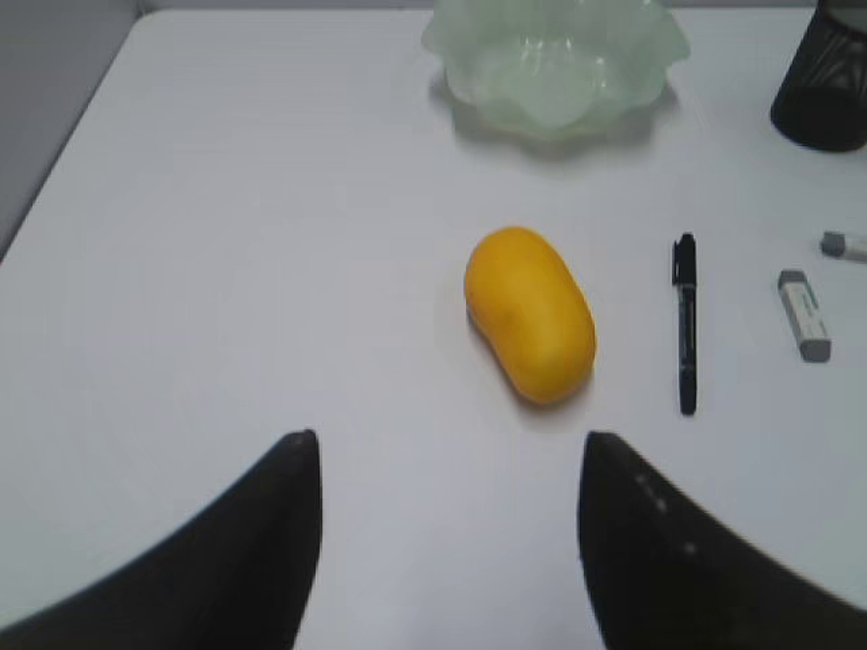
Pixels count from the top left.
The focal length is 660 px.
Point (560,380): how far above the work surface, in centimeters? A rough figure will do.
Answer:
3 cm
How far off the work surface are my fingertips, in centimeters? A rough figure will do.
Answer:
23 cm
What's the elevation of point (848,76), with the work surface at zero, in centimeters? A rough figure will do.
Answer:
7 cm
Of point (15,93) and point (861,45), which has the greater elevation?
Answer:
point (861,45)
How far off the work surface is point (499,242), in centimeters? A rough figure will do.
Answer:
5 cm
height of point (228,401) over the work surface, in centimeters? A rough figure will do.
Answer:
0 cm
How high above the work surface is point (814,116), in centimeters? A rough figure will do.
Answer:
3 cm
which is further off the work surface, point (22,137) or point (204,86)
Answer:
point (22,137)
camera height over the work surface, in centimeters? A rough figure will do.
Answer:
34 cm
